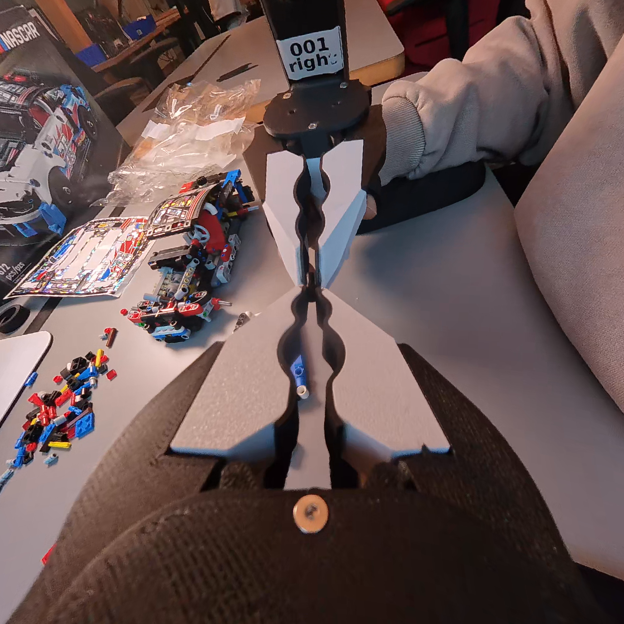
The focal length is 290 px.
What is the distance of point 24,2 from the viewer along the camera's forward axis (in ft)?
10.576

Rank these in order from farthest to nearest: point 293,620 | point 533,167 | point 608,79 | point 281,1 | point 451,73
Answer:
point 533,167 > point 451,73 > point 608,79 > point 281,1 > point 293,620

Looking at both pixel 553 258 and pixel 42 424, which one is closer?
pixel 553 258

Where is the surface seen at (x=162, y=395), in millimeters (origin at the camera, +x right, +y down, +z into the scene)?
(-40, 22, 77)

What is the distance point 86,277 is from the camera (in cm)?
40.8

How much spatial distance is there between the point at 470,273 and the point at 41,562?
1.300 ft

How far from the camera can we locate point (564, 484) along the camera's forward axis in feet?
0.496

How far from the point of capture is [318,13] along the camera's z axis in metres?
0.165

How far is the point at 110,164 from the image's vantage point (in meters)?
0.598

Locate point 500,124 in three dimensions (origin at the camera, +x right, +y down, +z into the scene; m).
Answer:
(0.189, -0.188, 0.291)

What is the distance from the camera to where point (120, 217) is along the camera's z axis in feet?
1.571

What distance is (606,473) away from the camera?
149 mm

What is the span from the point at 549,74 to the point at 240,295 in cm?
37.1

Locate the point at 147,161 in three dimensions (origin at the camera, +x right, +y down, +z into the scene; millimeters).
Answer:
(-284, -259, 504)

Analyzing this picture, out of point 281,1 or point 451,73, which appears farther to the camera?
point 451,73

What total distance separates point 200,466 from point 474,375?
0.193 meters

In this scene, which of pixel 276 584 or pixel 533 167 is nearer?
pixel 276 584

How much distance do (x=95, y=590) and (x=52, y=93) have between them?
2.447 feet

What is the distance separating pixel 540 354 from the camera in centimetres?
19.3

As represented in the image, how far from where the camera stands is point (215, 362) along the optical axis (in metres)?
0.088

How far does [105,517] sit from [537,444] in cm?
20.6

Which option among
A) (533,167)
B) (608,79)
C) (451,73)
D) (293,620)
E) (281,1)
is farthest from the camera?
(533,167)

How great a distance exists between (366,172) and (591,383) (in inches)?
7.34
